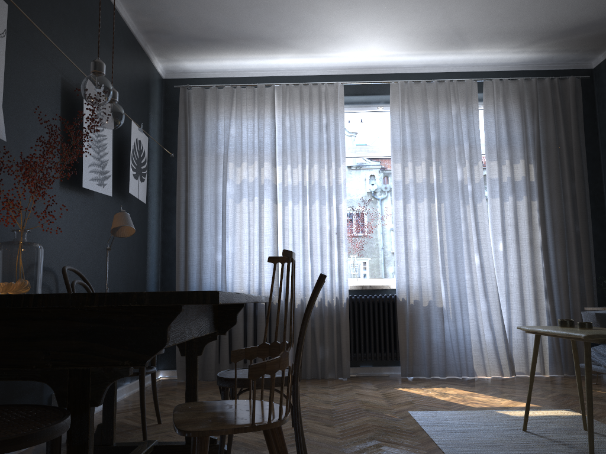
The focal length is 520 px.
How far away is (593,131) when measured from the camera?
16.9ft

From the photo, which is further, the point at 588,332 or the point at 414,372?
the point at 414,372

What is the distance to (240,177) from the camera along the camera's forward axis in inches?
195

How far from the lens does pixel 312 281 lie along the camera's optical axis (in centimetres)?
479

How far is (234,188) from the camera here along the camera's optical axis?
4.96m

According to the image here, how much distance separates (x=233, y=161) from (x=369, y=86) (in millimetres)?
1557

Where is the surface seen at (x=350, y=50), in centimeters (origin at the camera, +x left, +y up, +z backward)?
(-44, 172, -487)

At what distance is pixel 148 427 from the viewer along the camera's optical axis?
9.82 ft

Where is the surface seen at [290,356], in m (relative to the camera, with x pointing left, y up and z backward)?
(0.03, -0.35, -1.51)

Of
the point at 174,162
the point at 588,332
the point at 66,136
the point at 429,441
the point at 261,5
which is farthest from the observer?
the point at 174,162

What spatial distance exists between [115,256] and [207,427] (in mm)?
2797

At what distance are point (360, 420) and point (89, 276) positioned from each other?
1.95m

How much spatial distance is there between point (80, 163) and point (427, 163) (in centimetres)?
303

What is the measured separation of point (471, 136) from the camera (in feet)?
16.2

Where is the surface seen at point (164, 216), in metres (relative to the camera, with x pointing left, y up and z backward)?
(1.34, 0.19, -5.10)

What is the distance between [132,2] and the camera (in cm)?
403

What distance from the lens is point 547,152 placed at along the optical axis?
495cm

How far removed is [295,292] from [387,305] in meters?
0.89

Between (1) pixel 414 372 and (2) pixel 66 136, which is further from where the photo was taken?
(1) pixel 414 372

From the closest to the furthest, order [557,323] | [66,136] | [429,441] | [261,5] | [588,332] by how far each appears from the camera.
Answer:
[588,332]
[429,441]
[66,136]
[261,5]
[557,323]

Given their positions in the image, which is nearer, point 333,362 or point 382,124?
point 333,362

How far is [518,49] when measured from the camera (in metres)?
4.91

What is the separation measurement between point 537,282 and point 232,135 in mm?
3137
